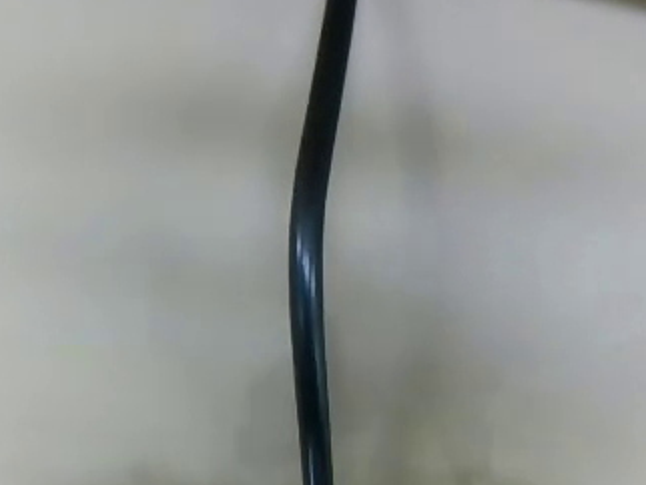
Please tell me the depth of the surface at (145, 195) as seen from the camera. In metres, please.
0.169 m
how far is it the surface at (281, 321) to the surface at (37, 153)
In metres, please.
0.074 m
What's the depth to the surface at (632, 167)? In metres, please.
0.158 m
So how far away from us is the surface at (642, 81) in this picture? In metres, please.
0.157 m
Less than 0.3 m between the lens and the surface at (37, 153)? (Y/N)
Y
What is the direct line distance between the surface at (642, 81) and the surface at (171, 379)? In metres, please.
0.133 m
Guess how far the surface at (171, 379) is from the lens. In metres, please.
0.170 m
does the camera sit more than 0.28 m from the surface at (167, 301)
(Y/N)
N
